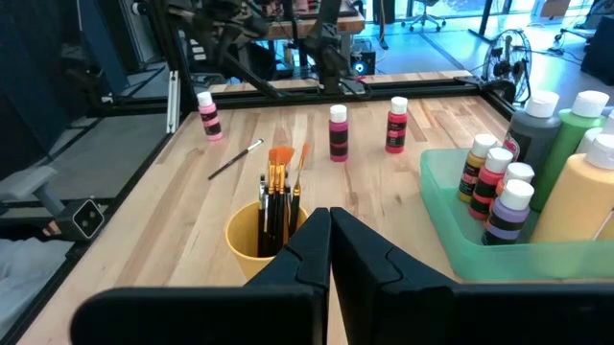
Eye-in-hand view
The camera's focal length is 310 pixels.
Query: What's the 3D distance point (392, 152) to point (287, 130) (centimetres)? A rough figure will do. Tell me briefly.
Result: The estimated distance from point (287, 130) to point (392, 152) is 23 cm.
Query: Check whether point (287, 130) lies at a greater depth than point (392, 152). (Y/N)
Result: Y
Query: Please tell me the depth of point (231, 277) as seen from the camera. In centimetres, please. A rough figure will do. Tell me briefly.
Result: Relative to the camera, point (231, 277) sits at a depth of 38 cm.
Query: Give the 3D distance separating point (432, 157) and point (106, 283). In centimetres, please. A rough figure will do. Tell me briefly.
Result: Measured point to point, point (432, 157) and point (106, 283) are 46 cm apart.
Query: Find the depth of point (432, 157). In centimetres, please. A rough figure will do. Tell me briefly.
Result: Relative to the camera, point (432, 157) sits at a depth of 45 cm.
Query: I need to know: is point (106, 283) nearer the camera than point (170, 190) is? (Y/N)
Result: Y
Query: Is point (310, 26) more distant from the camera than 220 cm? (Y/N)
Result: N
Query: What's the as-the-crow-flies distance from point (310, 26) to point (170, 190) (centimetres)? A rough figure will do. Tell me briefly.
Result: Measured in 3D, the distance from point (310, 26) to point (170, 190) is 130 cm.
